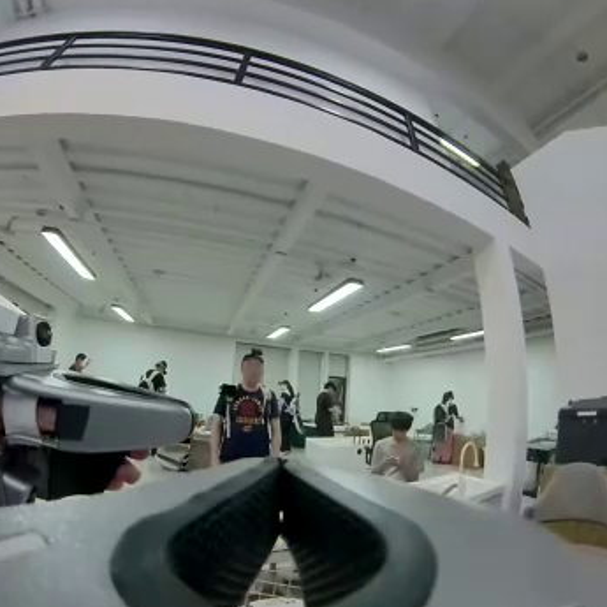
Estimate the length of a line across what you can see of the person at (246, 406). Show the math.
Physical span ≈ 51.8 cm
Opposite edges: (216, 409), (279, 403)
Span in the image = √((279 - 216)² + (409 - 403)²) = 63 px
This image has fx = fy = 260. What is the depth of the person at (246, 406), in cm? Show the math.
Depth = focal length × physical span / span in the image = 260 × 51.8 / 63 = 213.8 cm
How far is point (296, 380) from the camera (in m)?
5.553
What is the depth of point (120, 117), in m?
1.022
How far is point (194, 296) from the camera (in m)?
4.219
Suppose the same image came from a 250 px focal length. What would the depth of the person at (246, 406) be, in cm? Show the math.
Depth = focal length × physical span / span in the image = 250 × 51.8 / 63 = 205.6 cm
